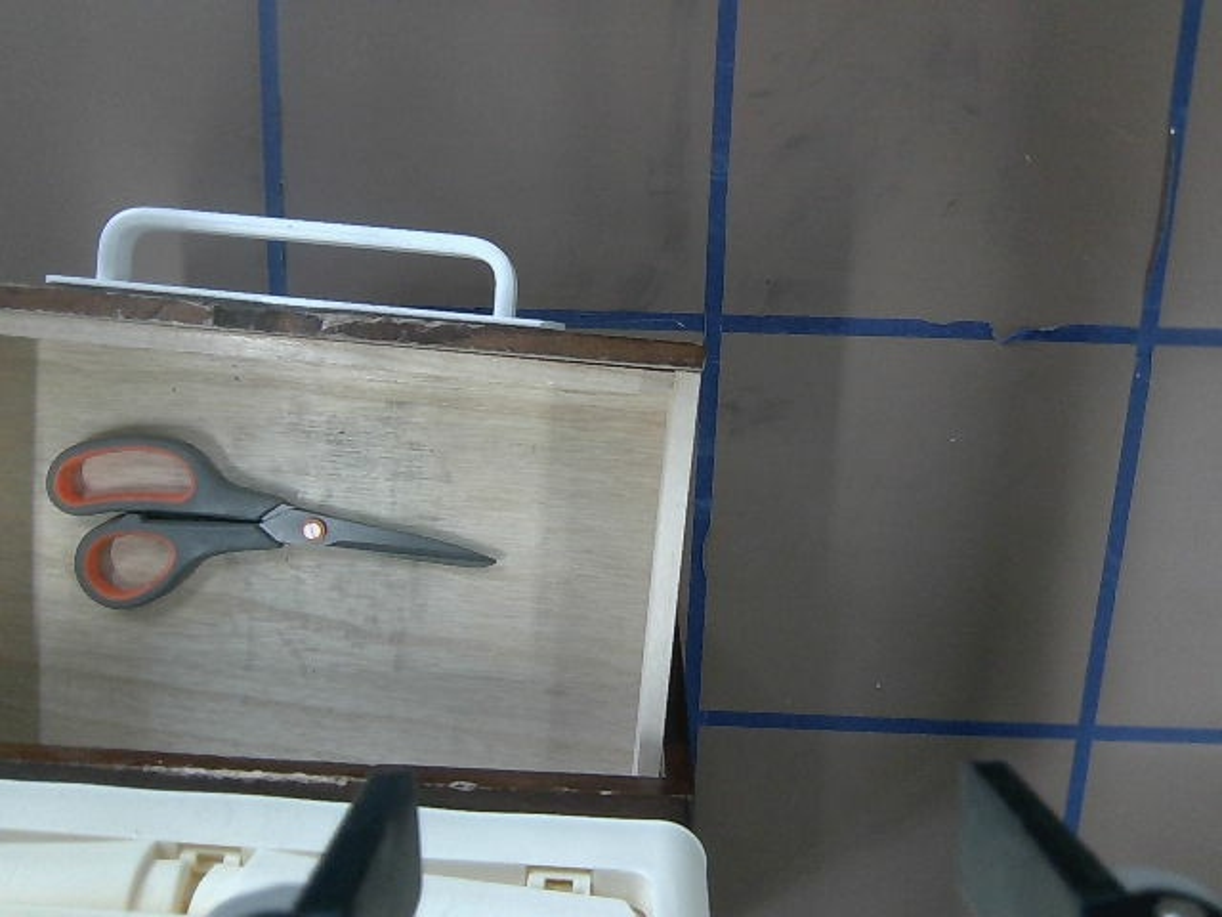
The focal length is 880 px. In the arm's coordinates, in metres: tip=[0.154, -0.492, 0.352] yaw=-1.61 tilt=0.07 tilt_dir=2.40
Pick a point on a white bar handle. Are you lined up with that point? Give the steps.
White bar handle: at (128, 224)
Where the gripper would land: (669, 526)
Gap right in the image ≈ -0.210 m
Gap up in the image ≈ 0.126 m
Image right, in the arm's axes = (cos(yaw), sin(yaw)) = (cos(-1.61), sin(-1.61)) = (-0.039, -0.999)
Image up, in the arm's axes = (-sin(yaw), cos(yaw)) = (0.999, -0.039)
Move = gap right × image right + gap up × image up = -0.210 × (-0.039, -0.999) + 0.126 × (0.999, -0.039) = (0.134, 0.205) m
Target = tip + move = (0.154, -0.492) + (0.134, 0.205) = (0.288, -0.287) m
Distance to move = √(0.134² + 0.205²) = 0.245 m
Lined up (within 0.02 m)? 0.245 ≥ 0.02, so no
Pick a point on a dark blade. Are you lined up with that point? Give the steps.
Dark blade: at (294, 526)
Where the gripper would land: (669, 526)
Gap right in the image ≈ -0.161 m
Gap up in the image ≈ -0.001 m
Image right, in the arm's axes = (cos(yaw), sin(yaw)) = (cos(-1.61), sin(-1.61)) = (-0.039, -0.999)
Image up, in the arm's axes = (-sin(yaw), cos(yaw)) = (0.999, -0.039)
Move = gap right × image right + gap up × image up = -0.161 × (-0.039, -0.999) + (-0.001) × (0.999, -0.039) = (0.005, 0.161) m
Target = tip + move = (0.154, -0.492) + (0.005, 0.161) = (0.159, -0.331) m
Distance to move = √(0.005² + 0.161²) = 0.161 m
Lined up (within 0.02 m)? 0.161 ≥ 0.02, so no
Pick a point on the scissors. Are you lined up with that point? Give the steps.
Scissors: at (184, 516)
Where the gripper would land: (669, 526)
Gap right in the image ≈ -0.208 m
Gap up in the image ≈ 0.005 m
Image right, in the arm's axes = (cos(yaw), sin(yaw)) = (cos(-1.61), sin(-1.61)) = (-0.039, -0.999)
Image up, in the arm's axes = (-sin(yaw), cos(yaw)) = (0.999, -0.039)
Move = gap right × image right + gap up × image up = -0.208 × (-0.039, -0.999) + 0.005 × (0.999, -0.039) = (0.013, 0.208) m
Target = tip + move = (0.154, -0.492) + (0.013, 0.208) = (0.167, -0.284) m
Distance to move = √(0.013² + 0.208²) = 0.208 m
Lined up (within 0.02 m)? 0.208 ≥ 0.02, so no
